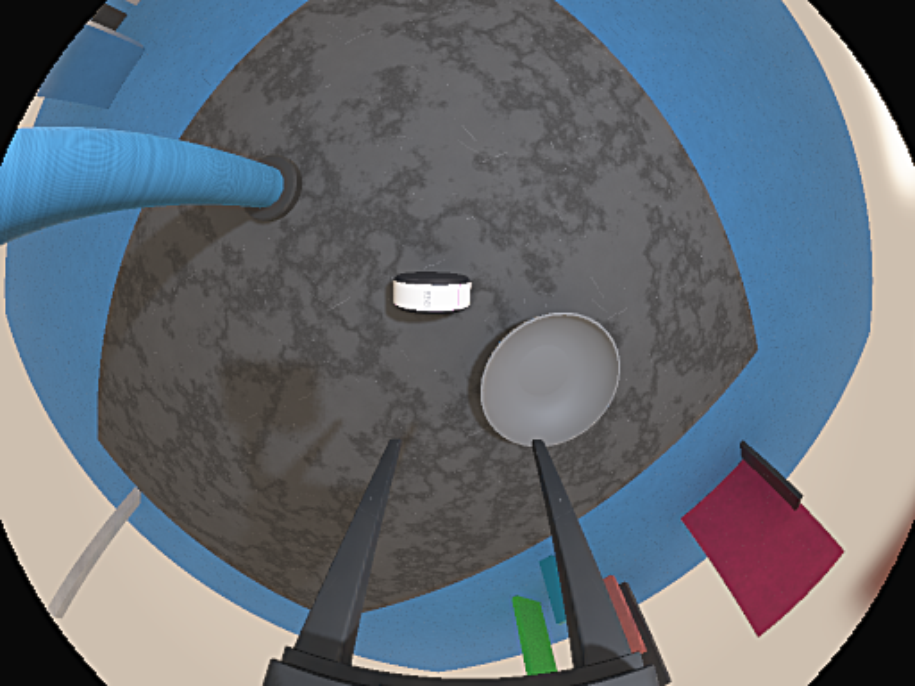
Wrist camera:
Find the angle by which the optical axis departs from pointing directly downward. 19°
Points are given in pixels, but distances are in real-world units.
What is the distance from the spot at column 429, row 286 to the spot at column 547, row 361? 213 mm
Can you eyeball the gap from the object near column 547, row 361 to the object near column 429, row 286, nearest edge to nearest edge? 57 mm
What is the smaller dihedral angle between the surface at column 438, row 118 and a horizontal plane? 0°
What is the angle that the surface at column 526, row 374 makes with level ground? 0°
